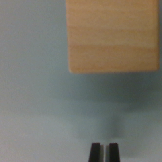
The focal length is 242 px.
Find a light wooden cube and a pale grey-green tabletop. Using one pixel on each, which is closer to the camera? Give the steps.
Light wooden cube: pixel (112, 24), depth: about 11.5 cm
Pale grey-green tabletop: pixel (20, 90), depth: about 15.9 cm
Depths: 11.5 < 15.9
Answer: light wooden cube
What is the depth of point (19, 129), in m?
0.161
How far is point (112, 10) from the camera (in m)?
0.114
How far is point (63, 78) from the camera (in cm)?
15.9
